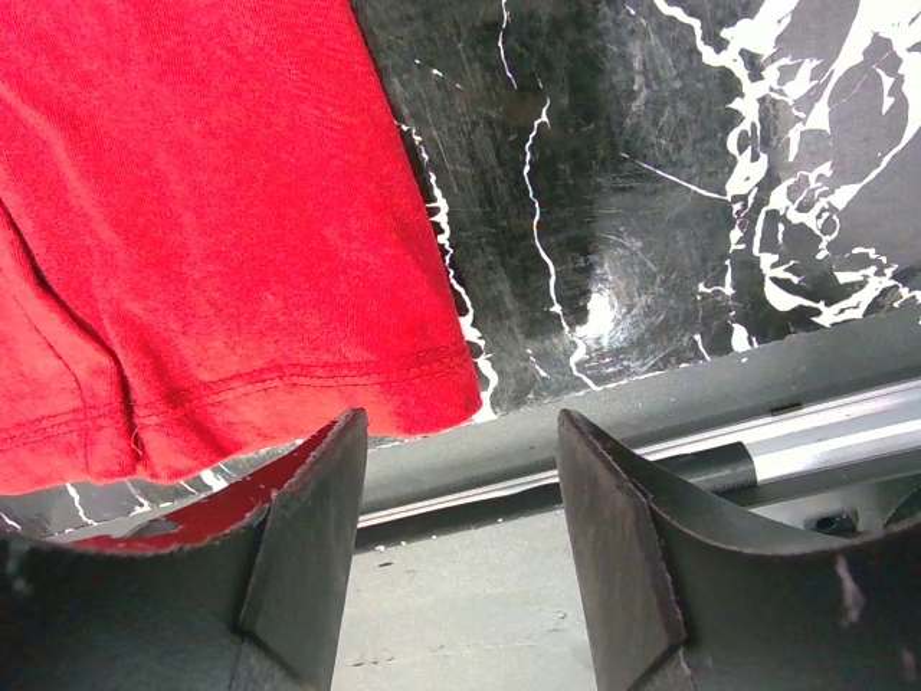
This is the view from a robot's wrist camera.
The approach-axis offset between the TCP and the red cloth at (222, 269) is 1.6 inches.
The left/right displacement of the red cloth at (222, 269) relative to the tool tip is 2.7 inches left.
